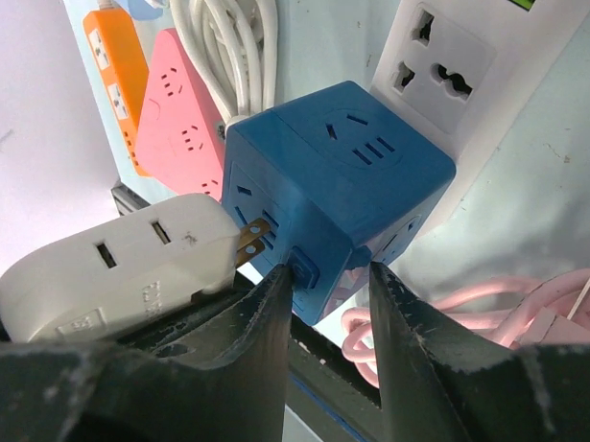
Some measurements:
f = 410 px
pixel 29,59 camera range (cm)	61
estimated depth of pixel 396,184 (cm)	13
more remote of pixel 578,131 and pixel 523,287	pixel 523,287
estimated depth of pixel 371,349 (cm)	25
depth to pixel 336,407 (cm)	37
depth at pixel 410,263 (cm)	23
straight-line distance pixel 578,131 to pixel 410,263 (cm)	11
